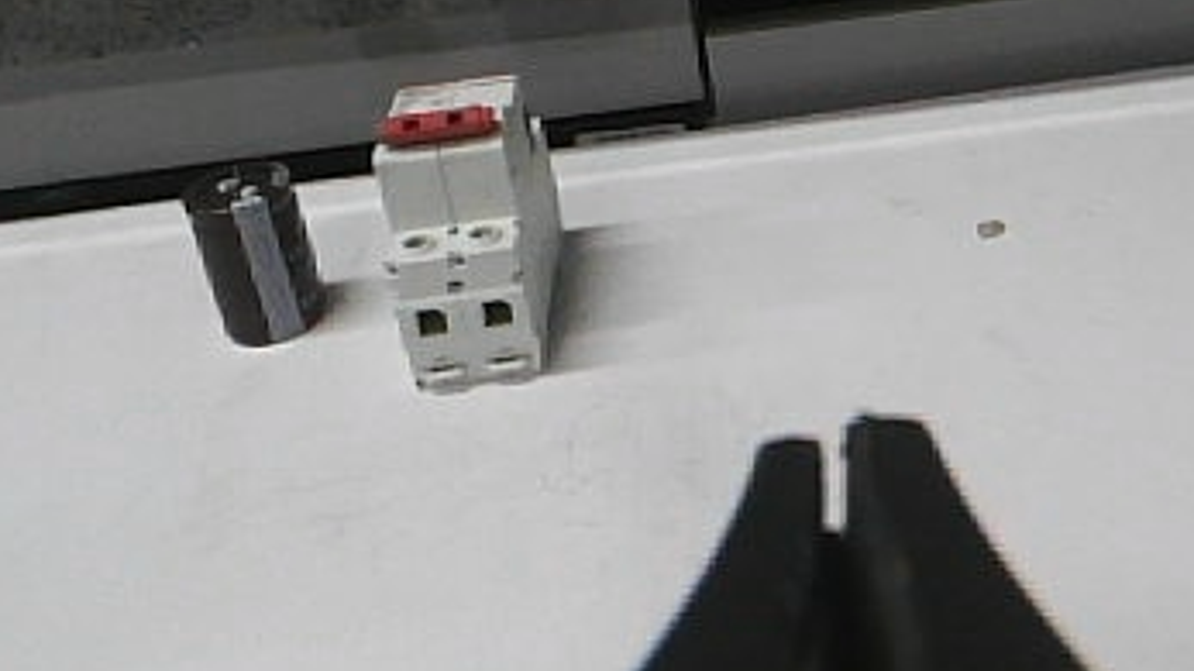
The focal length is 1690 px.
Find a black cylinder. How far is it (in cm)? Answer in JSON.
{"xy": [246, 221], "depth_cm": 47.4}
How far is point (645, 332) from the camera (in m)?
0.475
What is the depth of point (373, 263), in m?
0.527
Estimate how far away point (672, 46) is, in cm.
56.3
